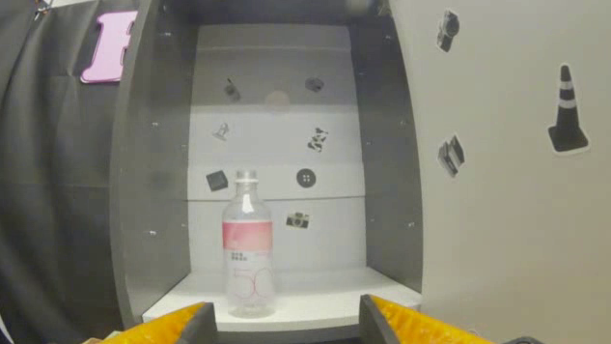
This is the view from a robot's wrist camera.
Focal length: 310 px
Input: How far off is the white shelf located at (338, 300) from whoever took this picture?
Options: 417 millimeters | 70 millimeters | 126 millimeters | 230 millimeters
Output: 417 millimeters
Input: Say which is nearer to the lens: the cabinet located at (154, 135) or the surface at (279, 177).
Options: the surface at (279, 177) | the cabinet located at (154, 135)
Output: the cabinet located at (154, 135)
Input: From this vantage point, how far off is the surface at (156, 338)?
Options: 448 millimeters | 212 millimeters | 101 millimeters
Output: 101 millimeters
Input: which one is more distant the surface at (512, 259) or the surface at (290, 101)
Options: the surface at (512, 259) | the surface at (290, 101)
Output: the surface at (290, 101)
Input: Is the surface at (341, 203) or the surface at (402, 88) the nearer one?
Options: the surface at (341, 203) | the surface at (402, 88)
Output: the surface at (402, 88)
Input: Say how far the cabinet located at (154, 135) is from the white shelf located at (338, 300).
Options: 542 millimeters | 269 millimeters | 382 millimeters
Output: 382 millimeters
Input: How far away from the viewer does the surface at (206, 10) sit?
Options: 564 millimeters | 389 millimeters
Output: 564 millimeters
